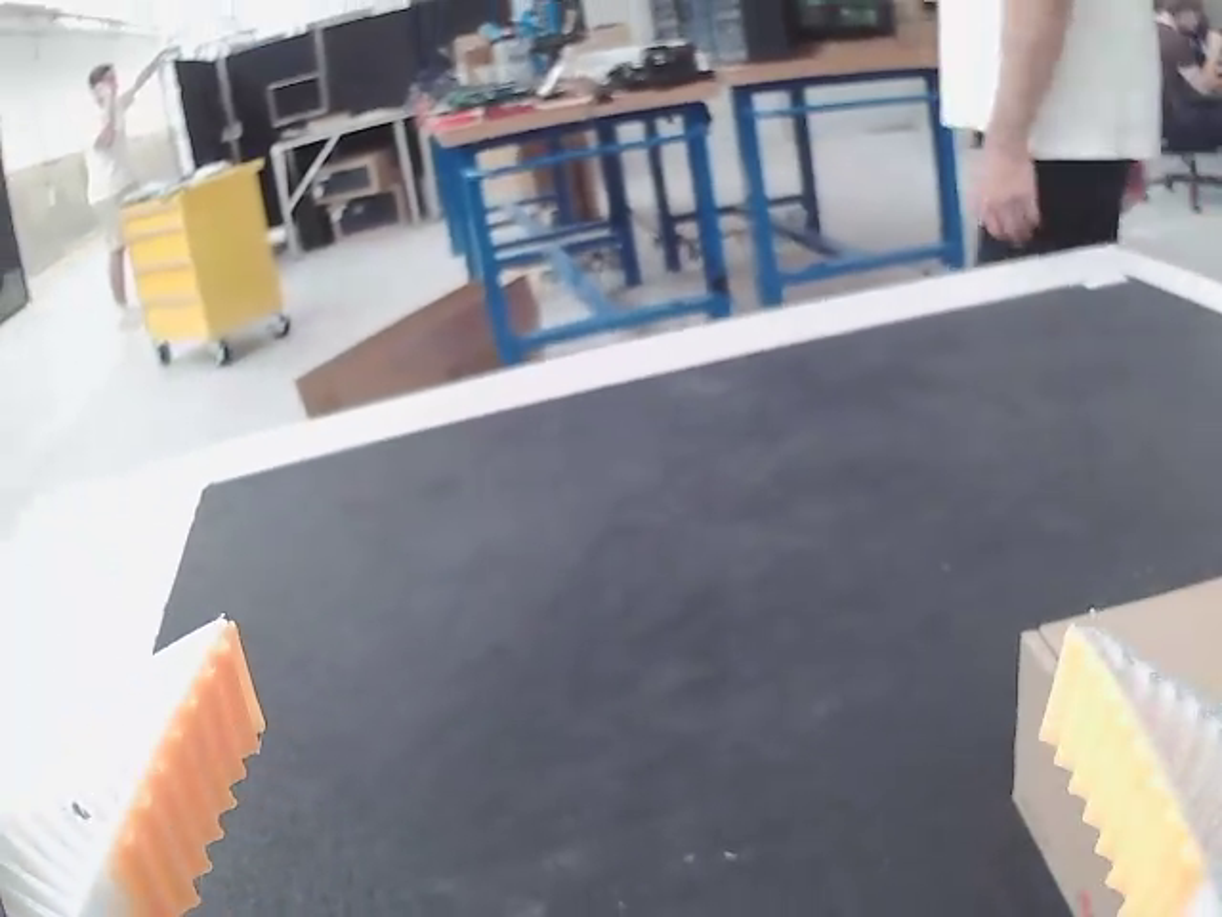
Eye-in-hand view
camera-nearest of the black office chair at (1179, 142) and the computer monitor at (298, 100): The black office chair
